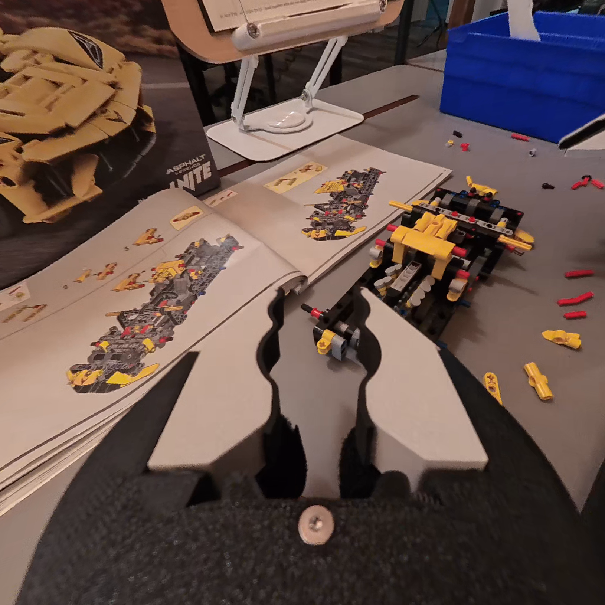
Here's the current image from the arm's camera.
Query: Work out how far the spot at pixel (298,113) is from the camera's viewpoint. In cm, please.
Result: 51.7 centimetres
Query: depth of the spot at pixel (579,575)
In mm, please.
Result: 42 millimetres
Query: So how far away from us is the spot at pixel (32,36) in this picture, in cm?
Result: 24.1 centimetres
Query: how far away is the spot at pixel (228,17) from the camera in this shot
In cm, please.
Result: 32.1 centimetres
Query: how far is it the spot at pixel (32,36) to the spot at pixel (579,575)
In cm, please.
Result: 38.7 centimetres
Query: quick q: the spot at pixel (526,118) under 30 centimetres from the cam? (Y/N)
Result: N
